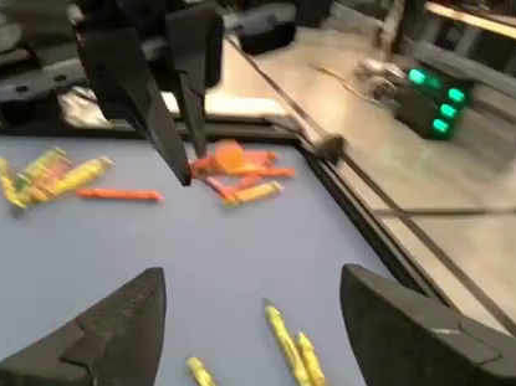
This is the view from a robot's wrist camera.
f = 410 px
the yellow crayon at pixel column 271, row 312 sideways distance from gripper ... Right 0.04 m.
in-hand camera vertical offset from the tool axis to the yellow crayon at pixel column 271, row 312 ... Down 0.13 m.
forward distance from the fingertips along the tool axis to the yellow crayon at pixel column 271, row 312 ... 0.20 m.
